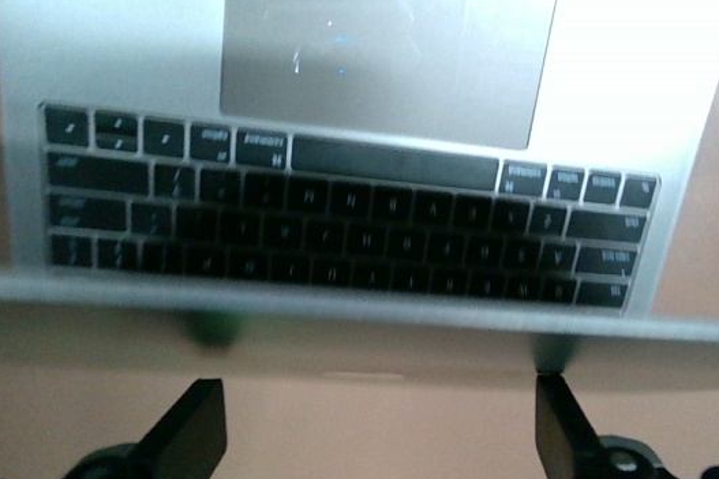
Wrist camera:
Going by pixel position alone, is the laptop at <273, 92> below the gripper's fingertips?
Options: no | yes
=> no
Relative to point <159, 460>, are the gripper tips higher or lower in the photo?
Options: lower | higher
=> higher
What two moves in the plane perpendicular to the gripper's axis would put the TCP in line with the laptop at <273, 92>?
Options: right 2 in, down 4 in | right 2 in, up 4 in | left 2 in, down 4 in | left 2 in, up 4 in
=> left 2 in, up 4 in
